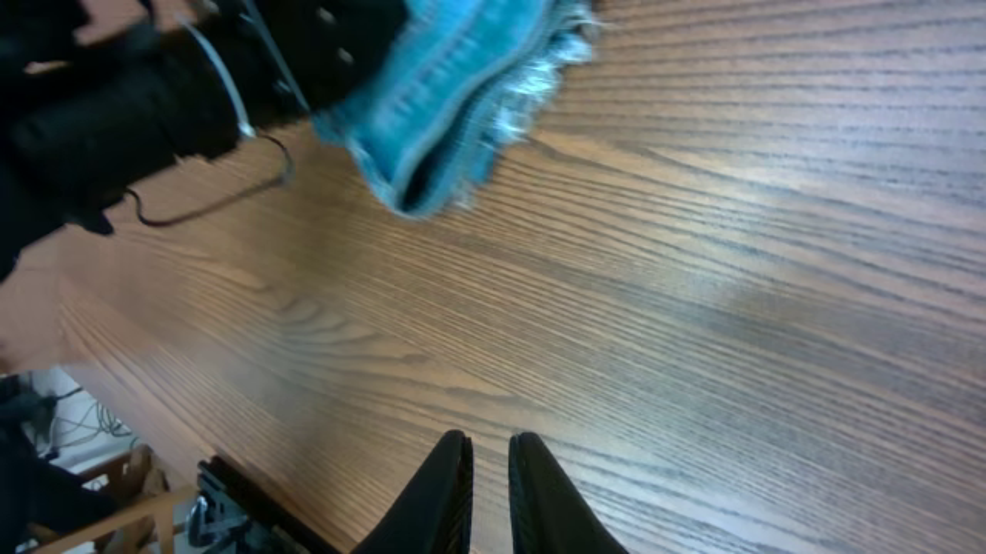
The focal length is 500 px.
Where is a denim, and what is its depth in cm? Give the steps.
Location: (425, 123)
Edges: (402, 32), (524, 134)
Size in pixels = √((524 − 402)² + (134 − 32)²) = 159 px
True size ≈ 9.3 cm
Depth = focal length × true size / size in pixels = 500 × 9.3 / 159 = 29.2 cm
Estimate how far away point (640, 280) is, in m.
0.272
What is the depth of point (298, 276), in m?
0.420
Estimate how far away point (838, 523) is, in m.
0.233
